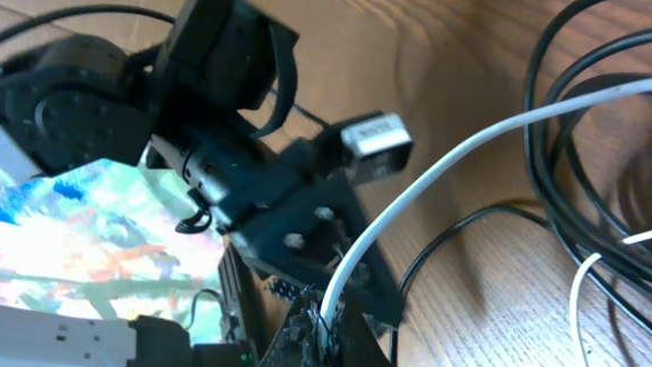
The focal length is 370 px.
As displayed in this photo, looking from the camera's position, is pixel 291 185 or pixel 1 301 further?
pixel 1 301

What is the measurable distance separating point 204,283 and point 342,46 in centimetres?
93.2

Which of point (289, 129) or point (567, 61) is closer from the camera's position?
point (567, 61)

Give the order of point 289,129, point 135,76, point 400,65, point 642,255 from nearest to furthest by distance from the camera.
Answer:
point 642,255
point 135,76
point 400,65
point 289,129

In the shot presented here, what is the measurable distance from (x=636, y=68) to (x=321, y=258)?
0.640 ft

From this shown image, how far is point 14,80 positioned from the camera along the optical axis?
17.1 cm

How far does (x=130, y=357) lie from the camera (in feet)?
1.158

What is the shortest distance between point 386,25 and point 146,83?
27.3 cm

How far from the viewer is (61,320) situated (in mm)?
334

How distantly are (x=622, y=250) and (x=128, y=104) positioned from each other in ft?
0.860

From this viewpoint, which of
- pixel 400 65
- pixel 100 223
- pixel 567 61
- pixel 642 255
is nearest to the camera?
pixel 642 255

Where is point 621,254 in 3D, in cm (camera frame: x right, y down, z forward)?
(14.5, 3.5, 18.5)

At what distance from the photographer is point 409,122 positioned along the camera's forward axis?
33.7 centimetres

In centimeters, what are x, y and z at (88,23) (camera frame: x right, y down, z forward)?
(-43.5, -29.3, 66.3)

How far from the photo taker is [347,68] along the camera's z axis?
44.2 centimetres

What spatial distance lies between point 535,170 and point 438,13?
180 mm

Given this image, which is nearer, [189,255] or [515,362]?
[515,362]

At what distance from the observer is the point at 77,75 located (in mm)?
179

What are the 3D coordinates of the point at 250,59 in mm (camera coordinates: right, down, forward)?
(-44, -71, 212)

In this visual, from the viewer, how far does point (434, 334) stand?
269mm

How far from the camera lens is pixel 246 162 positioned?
0.207m

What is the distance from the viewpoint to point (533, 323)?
216mm

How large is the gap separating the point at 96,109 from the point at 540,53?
10.29 inches
